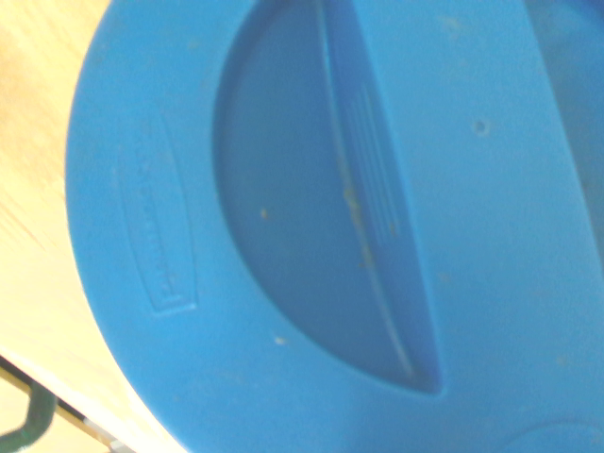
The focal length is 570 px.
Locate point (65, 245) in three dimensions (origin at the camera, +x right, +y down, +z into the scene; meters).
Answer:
(-0.155, 0.012, 0.378)

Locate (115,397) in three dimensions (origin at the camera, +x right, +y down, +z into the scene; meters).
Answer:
(-0.151, 0.139, 0.470)

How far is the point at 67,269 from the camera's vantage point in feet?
1.274

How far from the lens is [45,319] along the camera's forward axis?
0.408m

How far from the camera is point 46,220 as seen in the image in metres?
0.364

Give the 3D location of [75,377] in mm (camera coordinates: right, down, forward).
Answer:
(-175, 116, 447)

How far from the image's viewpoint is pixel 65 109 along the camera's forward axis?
0.325 meters

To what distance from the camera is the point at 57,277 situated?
0.390 metres

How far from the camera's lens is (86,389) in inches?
18.00

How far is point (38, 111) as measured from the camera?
322mm

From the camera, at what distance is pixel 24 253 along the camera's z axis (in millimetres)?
373

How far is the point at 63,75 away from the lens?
31.3 cm
